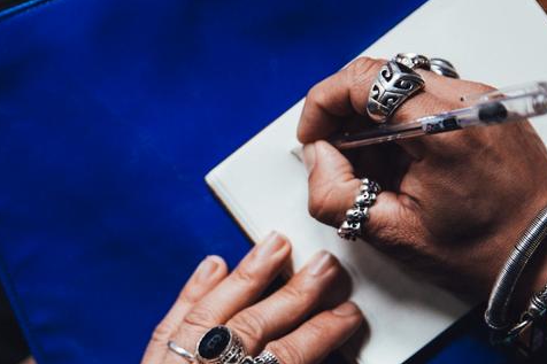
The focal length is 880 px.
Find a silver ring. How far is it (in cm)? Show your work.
Position in the image: (428, 63)
Edge pixels: (395, 56), (457, 71)
Span in the image = √((457 - 395)² + (71 - 56)²) = 64 px
Physical span ≈ 3.0 cm
Distance = focal length × physical span / span in the image = 880 × 3.0 / 64 = 41.2 cm
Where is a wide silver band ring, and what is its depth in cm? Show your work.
Position in the image: (359, 210)
Edge pixels: (345, 239), (374, 182)
Span in the image = √((374 - 345)² + (239 - 182)²) = 64 px
Physical span ≈ 3.0 cm
Distance = focal length × physical span / span in the image = 880 × 3.0 / 64 = 41.2 cm
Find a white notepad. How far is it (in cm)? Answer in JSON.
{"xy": [478, 53], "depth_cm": 43.1}
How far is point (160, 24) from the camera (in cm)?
45.7
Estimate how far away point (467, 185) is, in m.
0.399
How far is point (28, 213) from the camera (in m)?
0.472
